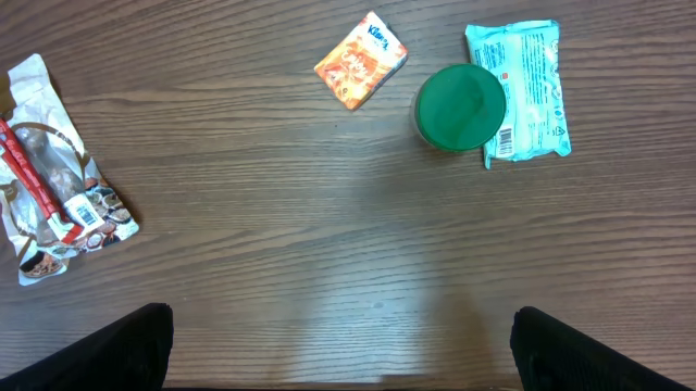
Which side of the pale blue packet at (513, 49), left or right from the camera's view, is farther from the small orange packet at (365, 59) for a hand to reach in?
Right.
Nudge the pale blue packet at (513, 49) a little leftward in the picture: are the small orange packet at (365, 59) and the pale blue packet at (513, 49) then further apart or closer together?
Closer together.
